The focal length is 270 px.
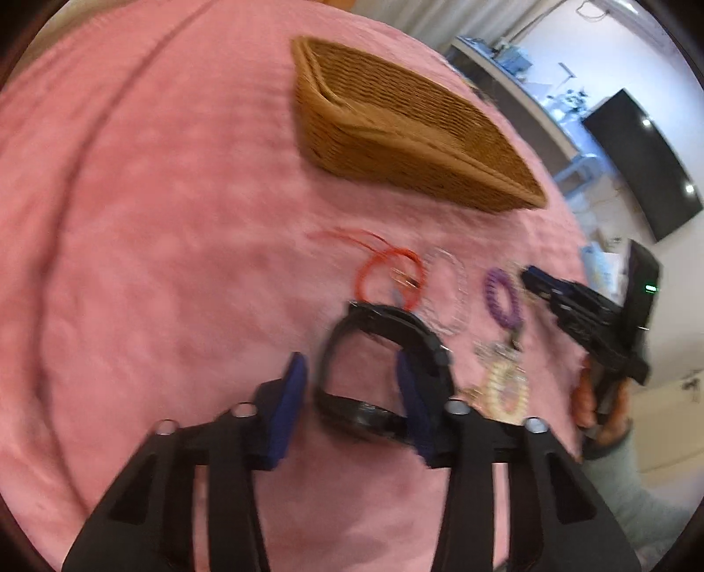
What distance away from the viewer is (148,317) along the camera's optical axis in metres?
0.09

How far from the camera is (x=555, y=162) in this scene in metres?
1.11

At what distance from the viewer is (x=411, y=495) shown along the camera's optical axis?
110 millimetres

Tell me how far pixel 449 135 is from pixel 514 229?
0.489 ft

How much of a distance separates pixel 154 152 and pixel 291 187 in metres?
0.10

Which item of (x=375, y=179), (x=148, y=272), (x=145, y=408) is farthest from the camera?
(x=375, y=179)

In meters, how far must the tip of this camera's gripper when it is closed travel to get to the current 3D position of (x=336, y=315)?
0.03

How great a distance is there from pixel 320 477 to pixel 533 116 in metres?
1.80

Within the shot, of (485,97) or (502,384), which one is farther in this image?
(485,97)

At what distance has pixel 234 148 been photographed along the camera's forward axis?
0.479ft

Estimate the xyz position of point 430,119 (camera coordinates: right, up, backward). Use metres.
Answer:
(0.100, 0.216, -0.280)

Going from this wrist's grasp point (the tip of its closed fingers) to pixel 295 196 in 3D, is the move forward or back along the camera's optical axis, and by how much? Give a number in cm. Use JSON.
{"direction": "forward", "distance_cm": 2.2}

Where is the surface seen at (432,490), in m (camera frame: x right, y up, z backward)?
(0.045, -0.110, -0.116)

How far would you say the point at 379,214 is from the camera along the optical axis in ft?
0.59

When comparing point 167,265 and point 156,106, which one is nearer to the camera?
point 167,265

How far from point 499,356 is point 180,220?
0.746 ft

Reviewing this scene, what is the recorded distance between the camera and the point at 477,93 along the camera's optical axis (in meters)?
0.71

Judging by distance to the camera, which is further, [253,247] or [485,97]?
[485,97]

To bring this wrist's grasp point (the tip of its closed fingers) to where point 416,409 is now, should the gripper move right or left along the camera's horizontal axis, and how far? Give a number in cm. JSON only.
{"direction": "right", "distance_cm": 2.3}

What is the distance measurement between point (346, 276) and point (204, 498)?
0.13 meters

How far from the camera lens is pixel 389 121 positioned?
0.24 meters

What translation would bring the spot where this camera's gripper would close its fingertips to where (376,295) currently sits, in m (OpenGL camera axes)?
(0.014, 0.033, -0.021)

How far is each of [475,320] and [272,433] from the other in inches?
6.40

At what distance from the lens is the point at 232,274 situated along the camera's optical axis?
0.12 m

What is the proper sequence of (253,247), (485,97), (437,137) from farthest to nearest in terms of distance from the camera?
(485,97) > (437,137) > (253,247)

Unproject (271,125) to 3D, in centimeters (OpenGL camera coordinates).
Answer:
(-6.0, 12.5, -17.0)

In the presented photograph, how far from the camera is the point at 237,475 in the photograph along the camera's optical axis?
5.0cm
